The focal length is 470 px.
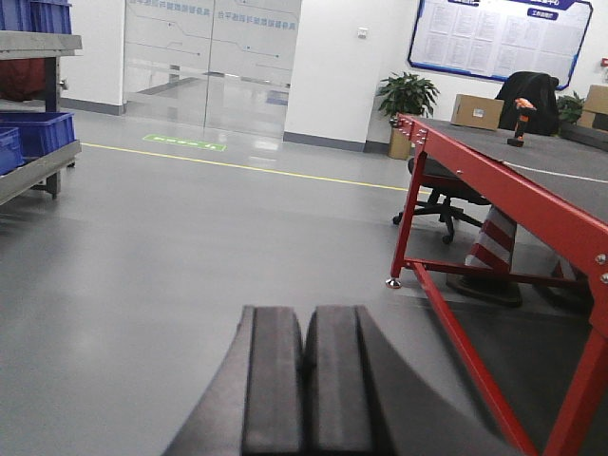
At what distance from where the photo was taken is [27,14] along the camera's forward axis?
6.226 feet

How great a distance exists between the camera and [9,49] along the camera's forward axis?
5.693 feet

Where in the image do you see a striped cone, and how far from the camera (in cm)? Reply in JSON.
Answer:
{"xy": [493, 249], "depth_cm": 221.7}

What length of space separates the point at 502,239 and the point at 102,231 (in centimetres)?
193.3

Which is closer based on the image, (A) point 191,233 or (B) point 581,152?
(B) point 581,152

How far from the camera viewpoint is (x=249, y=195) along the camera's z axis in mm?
3232

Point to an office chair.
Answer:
(446,192)

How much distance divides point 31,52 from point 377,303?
1.767m

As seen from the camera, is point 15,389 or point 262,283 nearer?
point 15,389

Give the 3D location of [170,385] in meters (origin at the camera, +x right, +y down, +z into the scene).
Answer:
(-0.406, 0.519, 1.415)

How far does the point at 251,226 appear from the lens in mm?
2703

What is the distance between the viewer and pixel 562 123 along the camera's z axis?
98.88 inches

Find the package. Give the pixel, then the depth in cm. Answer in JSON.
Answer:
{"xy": [477, 112], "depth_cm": 232.2}

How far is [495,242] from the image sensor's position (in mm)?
2206

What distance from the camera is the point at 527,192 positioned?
115.8cm

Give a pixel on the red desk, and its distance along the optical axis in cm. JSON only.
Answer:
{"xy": [503, 196], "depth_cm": 127.0}

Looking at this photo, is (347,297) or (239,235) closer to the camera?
(347,297)

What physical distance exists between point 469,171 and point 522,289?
1159mm

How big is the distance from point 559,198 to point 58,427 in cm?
135.5

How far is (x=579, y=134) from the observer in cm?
235.2

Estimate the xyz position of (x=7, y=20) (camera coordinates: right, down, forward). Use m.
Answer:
(-1.107, -0.714, 1.744)
